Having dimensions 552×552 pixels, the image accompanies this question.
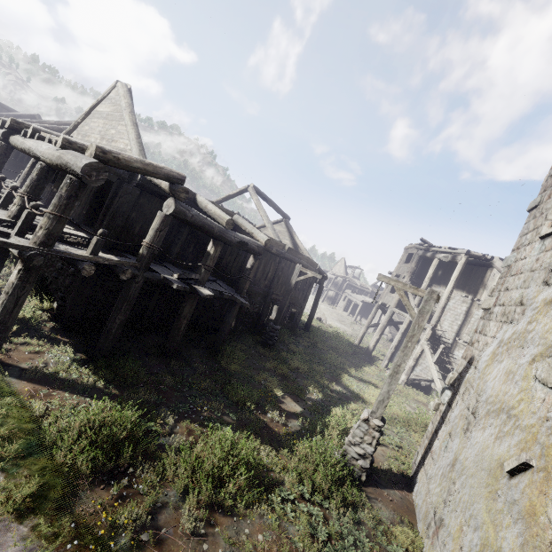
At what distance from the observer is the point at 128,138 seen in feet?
34.5

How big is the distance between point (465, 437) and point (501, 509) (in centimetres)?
213

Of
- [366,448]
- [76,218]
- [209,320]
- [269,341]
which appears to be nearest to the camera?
[366,448]

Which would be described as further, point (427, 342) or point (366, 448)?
point (427, 342)

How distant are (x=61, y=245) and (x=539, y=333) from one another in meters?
10.9

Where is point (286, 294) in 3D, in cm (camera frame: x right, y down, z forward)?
(56, 99, 1545)

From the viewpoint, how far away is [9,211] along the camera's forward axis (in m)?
7.67

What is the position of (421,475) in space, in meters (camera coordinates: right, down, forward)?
(3.70, 5.08, 7.25)

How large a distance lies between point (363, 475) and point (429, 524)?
165 cm

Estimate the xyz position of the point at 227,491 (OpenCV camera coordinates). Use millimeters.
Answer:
(-902, 4018, 5331)

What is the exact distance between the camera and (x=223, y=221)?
10.2m

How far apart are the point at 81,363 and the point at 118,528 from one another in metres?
4.75

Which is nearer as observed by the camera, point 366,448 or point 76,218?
point 366,448

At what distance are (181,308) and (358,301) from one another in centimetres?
3230

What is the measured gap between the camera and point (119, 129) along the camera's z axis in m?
11.1

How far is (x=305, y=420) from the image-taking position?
9.33 m

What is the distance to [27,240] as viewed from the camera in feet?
22.8

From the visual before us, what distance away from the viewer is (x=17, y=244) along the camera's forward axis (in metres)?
5.92

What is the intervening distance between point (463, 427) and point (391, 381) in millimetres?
1656

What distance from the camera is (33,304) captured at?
31.5 feet

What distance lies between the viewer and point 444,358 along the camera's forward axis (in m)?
18.1

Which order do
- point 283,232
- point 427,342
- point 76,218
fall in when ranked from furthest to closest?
point 283,232 → point 427,342 → point 76,218

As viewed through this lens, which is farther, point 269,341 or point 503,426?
point 269,341
